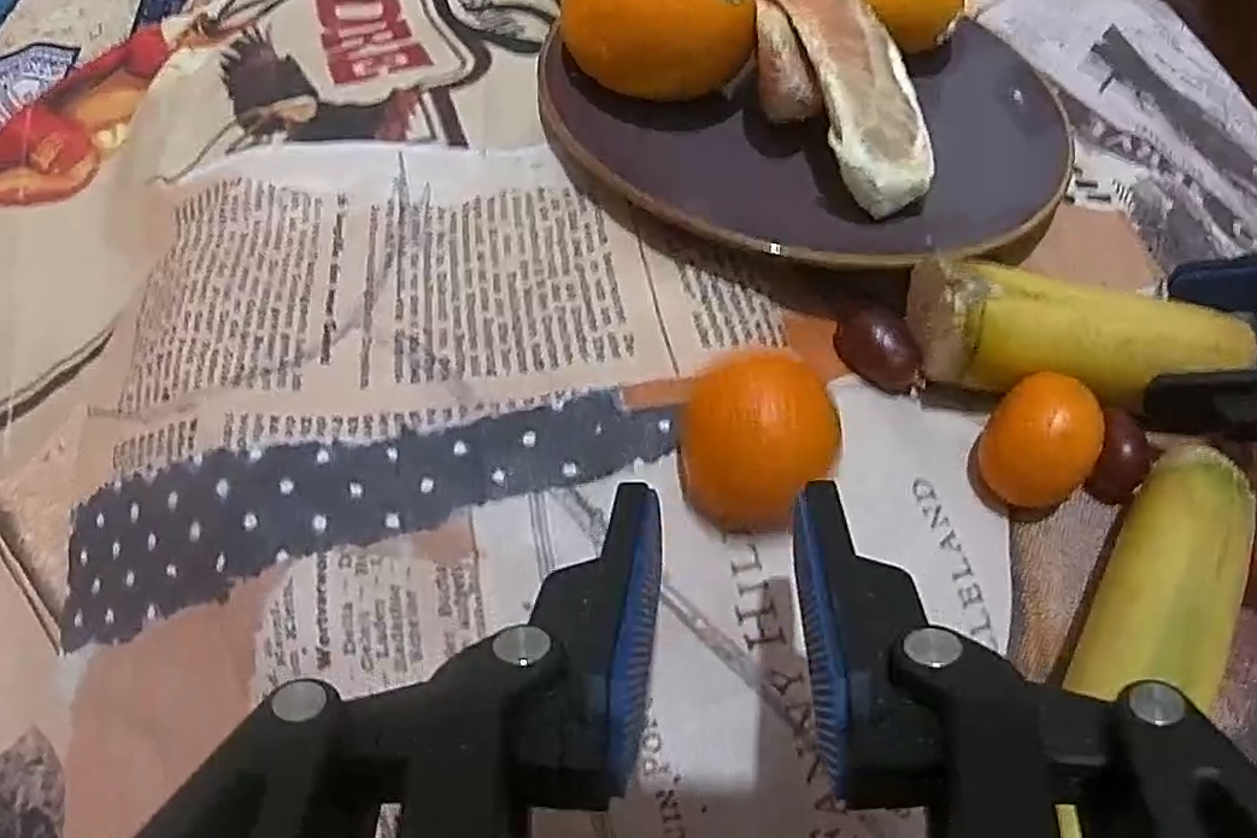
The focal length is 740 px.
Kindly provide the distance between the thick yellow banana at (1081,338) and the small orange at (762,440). ~9.2 cm
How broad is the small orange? ~3.4 cm
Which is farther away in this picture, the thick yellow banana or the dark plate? the dark plate
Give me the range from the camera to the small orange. ~14.6 cm
